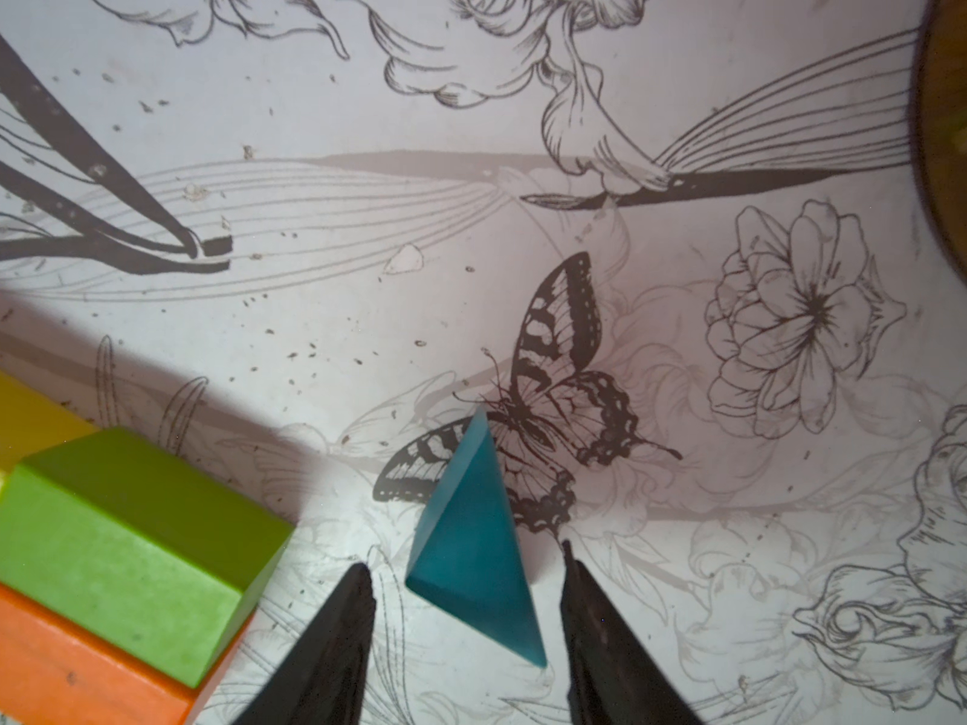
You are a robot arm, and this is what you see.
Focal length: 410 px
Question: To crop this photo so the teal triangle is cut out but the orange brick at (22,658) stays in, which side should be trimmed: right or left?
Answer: right

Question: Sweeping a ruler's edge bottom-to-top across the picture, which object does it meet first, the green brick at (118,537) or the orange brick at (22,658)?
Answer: the orange brick

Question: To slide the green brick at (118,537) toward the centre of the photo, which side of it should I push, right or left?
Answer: left

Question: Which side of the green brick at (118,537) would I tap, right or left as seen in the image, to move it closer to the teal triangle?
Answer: left

